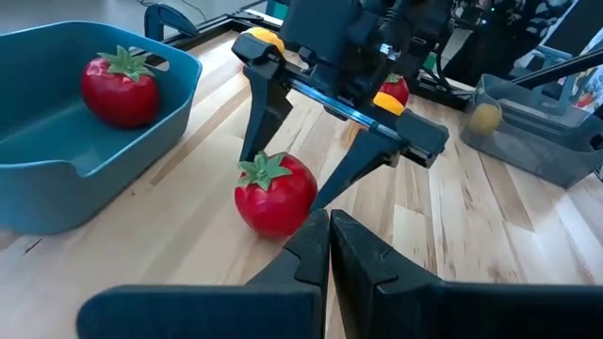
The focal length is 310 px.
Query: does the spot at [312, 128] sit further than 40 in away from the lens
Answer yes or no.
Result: No
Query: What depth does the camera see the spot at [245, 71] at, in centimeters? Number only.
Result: 23.9
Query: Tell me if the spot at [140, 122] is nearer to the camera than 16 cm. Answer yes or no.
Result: No
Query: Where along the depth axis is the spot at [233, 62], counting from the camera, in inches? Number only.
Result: 20.1
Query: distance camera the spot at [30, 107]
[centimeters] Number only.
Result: 28.0
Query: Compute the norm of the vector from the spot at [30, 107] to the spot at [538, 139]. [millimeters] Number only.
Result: 616
